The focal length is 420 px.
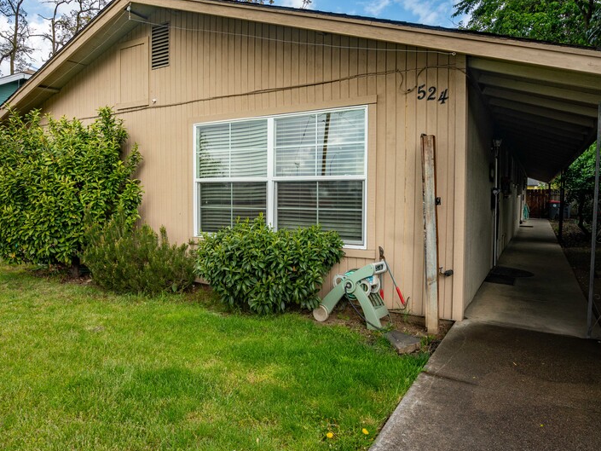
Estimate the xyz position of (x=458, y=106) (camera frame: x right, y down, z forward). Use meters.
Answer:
(1.57, -1.19, 4.29)

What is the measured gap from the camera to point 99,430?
2.40 meters

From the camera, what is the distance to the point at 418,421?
2.59 meters

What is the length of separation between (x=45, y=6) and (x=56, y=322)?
66.0 ft

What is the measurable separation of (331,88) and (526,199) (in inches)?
936

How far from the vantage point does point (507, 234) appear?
11.8 m

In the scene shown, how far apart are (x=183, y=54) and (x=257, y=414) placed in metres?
5.13

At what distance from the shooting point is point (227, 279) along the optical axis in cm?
468

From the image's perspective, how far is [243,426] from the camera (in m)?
2.50

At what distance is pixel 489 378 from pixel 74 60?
7.37 meters

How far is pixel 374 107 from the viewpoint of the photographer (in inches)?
183

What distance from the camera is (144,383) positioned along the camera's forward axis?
3.01m

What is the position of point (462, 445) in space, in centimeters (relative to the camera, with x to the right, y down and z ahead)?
(87, 119, 237)

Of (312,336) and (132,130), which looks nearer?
(312,336)

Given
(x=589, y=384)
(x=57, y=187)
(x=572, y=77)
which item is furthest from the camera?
(x=57, y=187)

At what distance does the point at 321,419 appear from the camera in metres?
2.60

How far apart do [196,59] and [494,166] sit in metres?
5.40

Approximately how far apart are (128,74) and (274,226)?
366 cm

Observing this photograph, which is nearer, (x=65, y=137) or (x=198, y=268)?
(x=198, y=268)

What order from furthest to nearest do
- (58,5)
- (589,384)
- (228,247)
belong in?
1. (58,5)
2. (228,247)
3. (589,384)

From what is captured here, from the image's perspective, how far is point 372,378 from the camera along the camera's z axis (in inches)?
124

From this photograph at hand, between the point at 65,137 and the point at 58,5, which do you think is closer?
the point at 65,137

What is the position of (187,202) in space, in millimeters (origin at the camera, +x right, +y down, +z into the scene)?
(-1664, -339, 6059)
